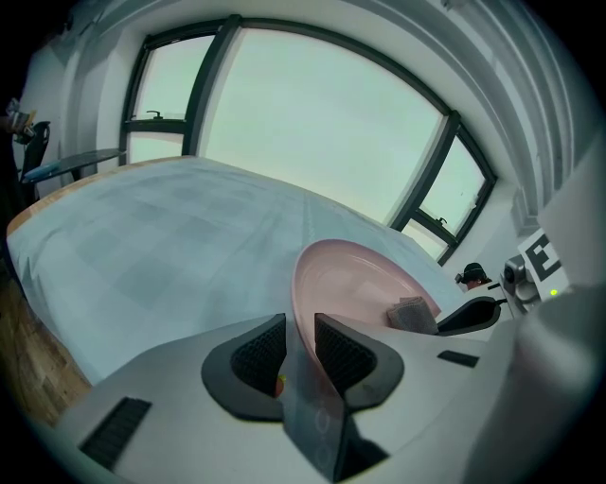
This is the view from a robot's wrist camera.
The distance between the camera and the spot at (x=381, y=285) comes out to 206 millimetres.
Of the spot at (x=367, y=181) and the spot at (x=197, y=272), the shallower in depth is the spot at (x=197, y=272).
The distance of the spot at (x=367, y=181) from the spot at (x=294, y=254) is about 967 millimetres.
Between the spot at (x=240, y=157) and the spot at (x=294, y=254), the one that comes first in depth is the spot at (x=294, y=254).
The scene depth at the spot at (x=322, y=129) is 753 millimetres.
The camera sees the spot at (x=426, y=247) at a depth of 1160 millimetres.
